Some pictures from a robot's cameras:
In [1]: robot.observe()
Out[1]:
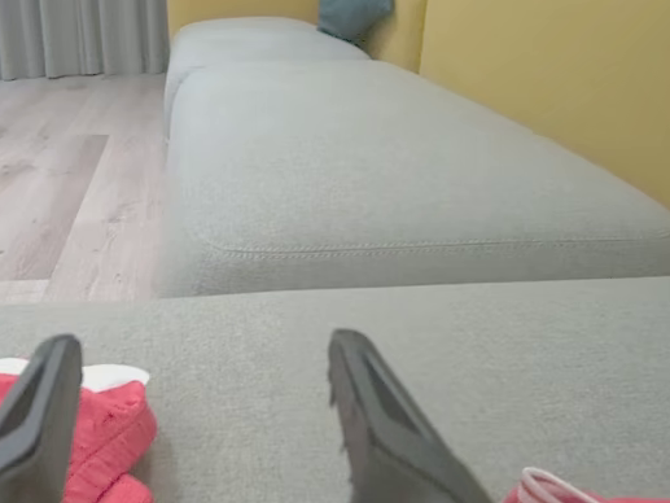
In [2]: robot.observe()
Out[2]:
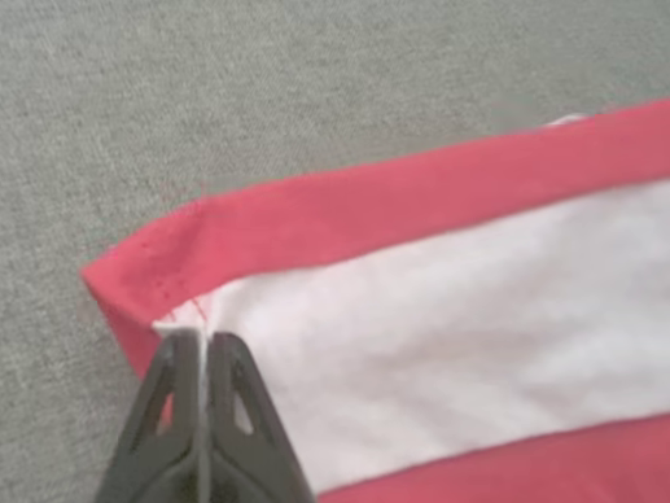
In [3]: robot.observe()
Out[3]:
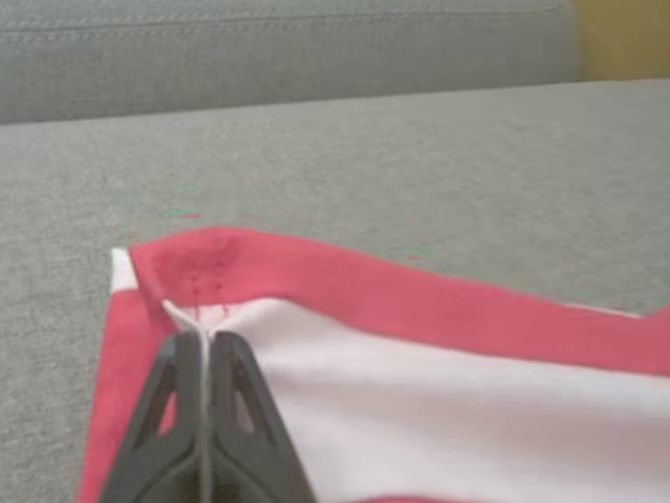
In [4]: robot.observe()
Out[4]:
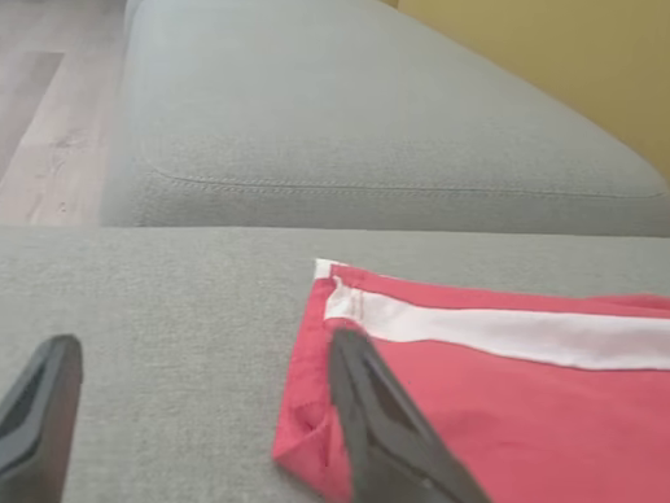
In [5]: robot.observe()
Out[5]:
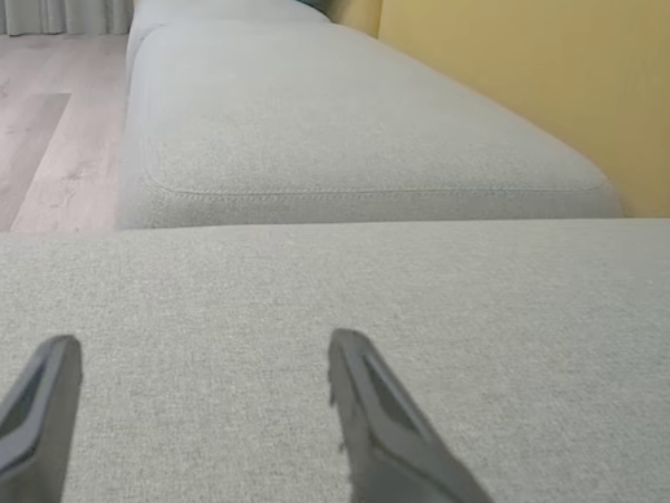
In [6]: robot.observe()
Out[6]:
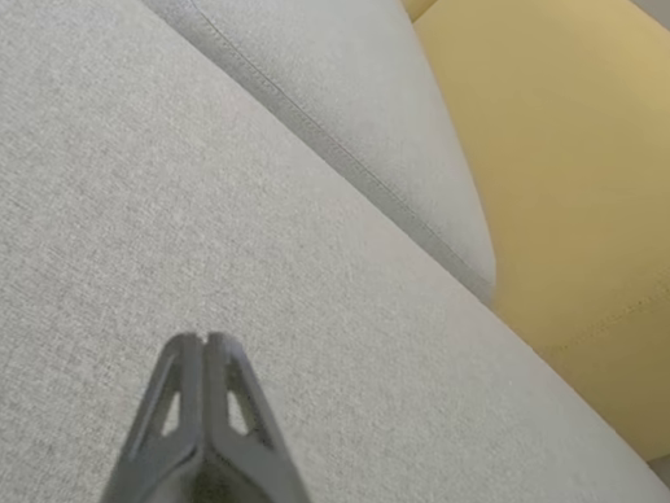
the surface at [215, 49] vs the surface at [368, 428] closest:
the surface at [368, 428]
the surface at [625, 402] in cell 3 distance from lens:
135 millimetres
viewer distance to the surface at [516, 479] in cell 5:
272 millimetres
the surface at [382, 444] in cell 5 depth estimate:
81 millimetres
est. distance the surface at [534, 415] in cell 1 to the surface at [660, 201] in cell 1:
601 millimetres
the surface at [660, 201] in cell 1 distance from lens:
848 millimetres
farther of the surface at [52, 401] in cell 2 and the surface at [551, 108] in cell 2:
the surface at [551, 108] in cell 2
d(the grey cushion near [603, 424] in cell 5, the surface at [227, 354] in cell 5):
176 millimetres
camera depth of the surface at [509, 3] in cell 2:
250 millimetres
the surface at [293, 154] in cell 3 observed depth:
218 millimetres
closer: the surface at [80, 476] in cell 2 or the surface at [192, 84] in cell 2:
the surface at [80, 476] in cell 2
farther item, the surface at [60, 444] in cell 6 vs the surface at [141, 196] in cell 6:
the surface at [141, 196] in cell 6
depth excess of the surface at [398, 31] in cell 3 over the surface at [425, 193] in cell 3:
218 millimetres
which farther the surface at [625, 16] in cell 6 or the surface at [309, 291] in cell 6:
the surface at [625, 16] in cell 6
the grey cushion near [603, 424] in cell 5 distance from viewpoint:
308 millimetres
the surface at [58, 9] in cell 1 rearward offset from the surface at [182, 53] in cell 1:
1464 millimetres
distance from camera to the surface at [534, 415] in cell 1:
337 millimetres
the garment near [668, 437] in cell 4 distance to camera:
232 millimetres
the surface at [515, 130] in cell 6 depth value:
1101 millimetres
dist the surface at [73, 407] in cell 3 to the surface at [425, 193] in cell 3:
132 millimetres
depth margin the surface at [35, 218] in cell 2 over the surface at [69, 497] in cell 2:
23 millimetres
